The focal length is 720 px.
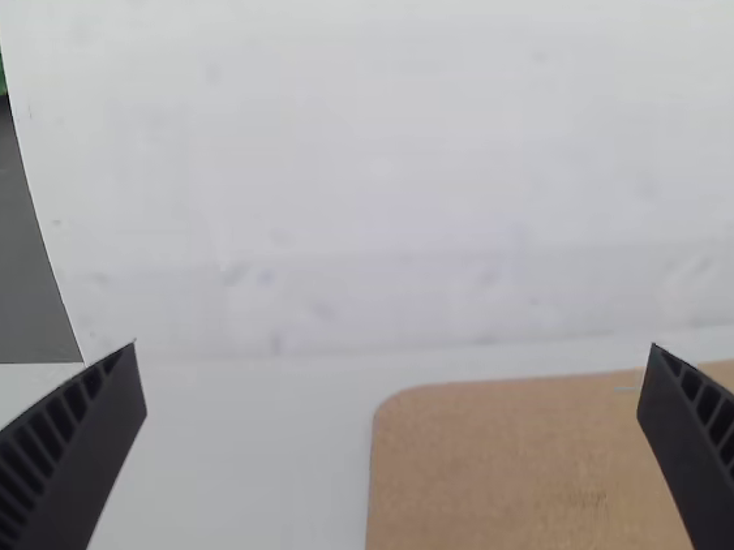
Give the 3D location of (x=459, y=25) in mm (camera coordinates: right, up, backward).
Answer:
(89, 246, -665)

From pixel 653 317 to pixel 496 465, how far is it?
1.670ft

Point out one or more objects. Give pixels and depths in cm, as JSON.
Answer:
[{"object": "pale bench", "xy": [235, 493], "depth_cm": 41.3}]

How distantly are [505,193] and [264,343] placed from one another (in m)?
0.35

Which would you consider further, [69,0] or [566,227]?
[566,227]

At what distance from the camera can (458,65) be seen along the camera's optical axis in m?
0.69

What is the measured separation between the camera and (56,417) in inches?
4.04

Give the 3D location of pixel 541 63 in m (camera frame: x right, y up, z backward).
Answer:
(0.174, 0.214, -0.679)

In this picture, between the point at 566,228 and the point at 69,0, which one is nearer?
the point at 69,0

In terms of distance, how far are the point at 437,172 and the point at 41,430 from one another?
2.231ft

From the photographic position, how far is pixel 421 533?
369 millimetres

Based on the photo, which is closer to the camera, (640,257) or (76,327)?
(640,257)

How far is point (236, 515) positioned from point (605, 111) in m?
0.54

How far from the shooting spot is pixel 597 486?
38.1 centimetres

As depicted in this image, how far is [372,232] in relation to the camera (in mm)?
795

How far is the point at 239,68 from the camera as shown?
70.2cm

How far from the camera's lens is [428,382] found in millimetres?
489

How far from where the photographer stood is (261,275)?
2.727 ft
